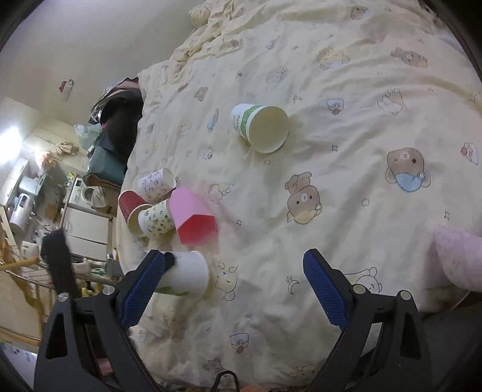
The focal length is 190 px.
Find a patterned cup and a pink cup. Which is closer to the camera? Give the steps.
Patterned cup: pixel (154, 221), depth ~ 33.2 cm
Pink cup: pixel (195, 222), depth ~ 26.9 cm
Compare the depths: 26.9 < 33.2
Closer to the camera: pink cup
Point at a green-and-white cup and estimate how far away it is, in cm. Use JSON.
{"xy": [263, 125], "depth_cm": 23.8}
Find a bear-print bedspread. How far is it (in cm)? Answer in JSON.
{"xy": [286, 53], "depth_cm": 29.5}
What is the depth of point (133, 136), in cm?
86.4
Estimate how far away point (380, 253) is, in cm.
12.7
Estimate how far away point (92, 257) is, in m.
1.889
